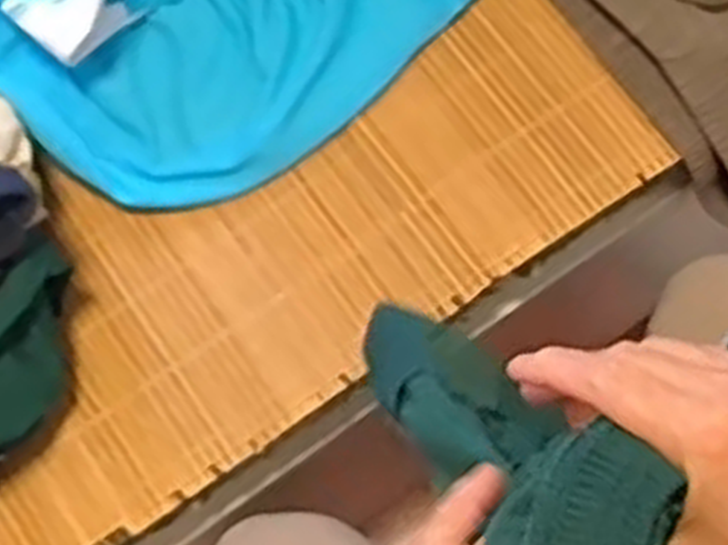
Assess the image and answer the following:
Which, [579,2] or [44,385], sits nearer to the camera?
[44,385]

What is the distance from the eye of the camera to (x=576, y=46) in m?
0.77

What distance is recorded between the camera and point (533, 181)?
74.5 cm

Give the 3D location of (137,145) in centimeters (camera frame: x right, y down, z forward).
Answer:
(-14.0, -7.9, 75.4)

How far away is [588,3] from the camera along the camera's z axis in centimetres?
75.8

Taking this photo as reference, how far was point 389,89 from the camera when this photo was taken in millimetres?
769

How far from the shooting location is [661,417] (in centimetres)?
41.1

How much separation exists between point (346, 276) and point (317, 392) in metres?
0.07

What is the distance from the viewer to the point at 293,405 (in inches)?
27.99

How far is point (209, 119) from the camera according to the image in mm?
761

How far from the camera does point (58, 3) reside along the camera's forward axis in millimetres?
734

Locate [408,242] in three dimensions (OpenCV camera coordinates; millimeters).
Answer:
(28, -18, 737)

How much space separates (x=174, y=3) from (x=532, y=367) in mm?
452

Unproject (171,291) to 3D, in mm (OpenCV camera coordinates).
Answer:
(-116, 11, 739)

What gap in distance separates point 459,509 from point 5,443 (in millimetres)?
329

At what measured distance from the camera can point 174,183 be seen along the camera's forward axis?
29.42 inches

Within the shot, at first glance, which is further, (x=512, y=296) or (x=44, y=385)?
(x=512, y=296)

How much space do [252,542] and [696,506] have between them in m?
0.33

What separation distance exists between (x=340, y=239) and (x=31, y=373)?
7.69 inches
